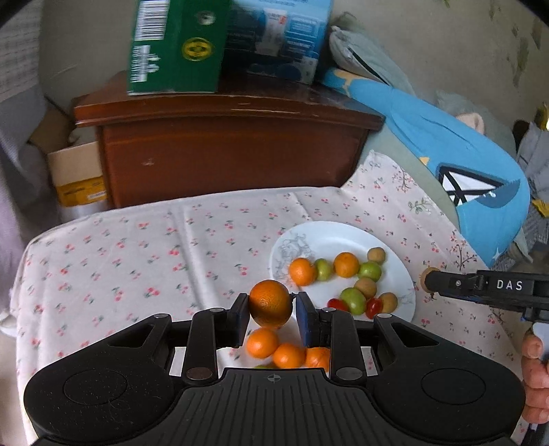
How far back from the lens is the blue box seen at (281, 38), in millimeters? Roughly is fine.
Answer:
about 441 mm
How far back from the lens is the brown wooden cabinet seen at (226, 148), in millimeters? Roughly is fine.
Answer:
about 360 mm
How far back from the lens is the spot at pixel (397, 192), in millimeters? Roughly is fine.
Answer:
about 411 mm
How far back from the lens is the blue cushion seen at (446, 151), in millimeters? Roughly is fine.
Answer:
about 319 mm
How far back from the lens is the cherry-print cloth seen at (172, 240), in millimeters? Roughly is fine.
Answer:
about 323 mm
